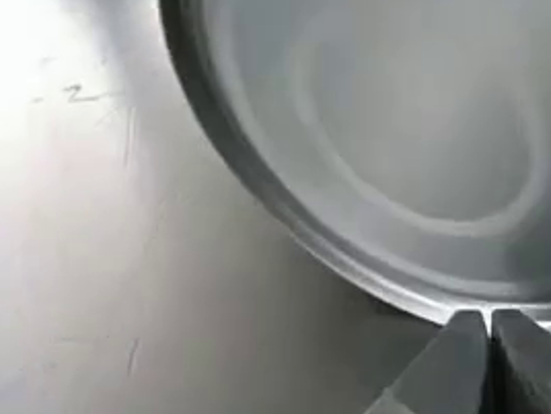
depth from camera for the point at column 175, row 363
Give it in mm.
Approximately 135 mm
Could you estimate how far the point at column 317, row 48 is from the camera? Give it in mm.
Approximately 91 mm
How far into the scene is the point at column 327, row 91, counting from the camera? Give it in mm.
Approximately 95 mm
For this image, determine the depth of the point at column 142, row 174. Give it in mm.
Approximately 185 mm
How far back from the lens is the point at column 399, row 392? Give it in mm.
Approximately 73 mm
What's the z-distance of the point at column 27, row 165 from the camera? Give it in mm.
Approximately 206 mm
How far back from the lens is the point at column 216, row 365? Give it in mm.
Approximately 131 mm
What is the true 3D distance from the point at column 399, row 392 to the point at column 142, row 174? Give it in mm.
Approximately 125 mm
